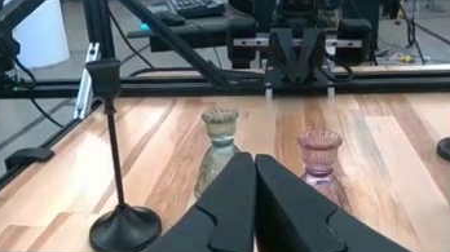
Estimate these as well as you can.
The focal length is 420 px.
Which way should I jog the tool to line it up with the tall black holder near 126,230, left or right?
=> Left
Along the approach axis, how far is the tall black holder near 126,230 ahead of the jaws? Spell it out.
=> Nine inches
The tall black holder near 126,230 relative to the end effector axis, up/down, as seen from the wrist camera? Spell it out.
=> Down by eight inches
